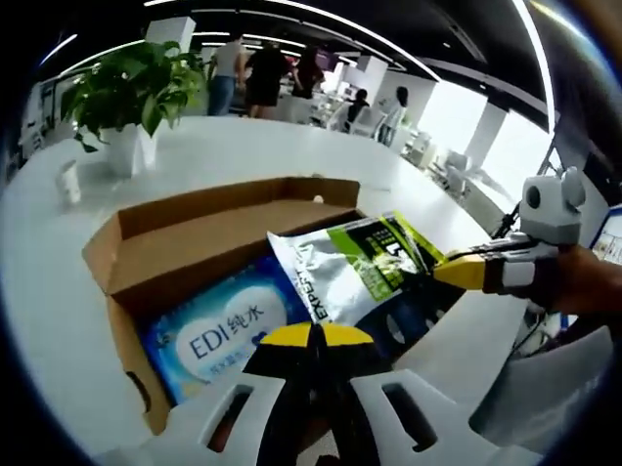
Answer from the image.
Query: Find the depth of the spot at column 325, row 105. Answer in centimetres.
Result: Looks like 415.4 cm.
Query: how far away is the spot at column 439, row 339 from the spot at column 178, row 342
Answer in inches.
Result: Around 13.4 in, point to point.
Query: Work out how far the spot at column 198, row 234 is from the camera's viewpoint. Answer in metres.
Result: About 0.208 m.
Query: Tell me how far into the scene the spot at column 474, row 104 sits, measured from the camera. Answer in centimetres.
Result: About 311.1 cm from the camera.
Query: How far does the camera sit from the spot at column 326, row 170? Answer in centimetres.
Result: Somewhere near 56.9 cm.
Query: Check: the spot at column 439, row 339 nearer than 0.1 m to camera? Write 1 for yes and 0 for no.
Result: 0
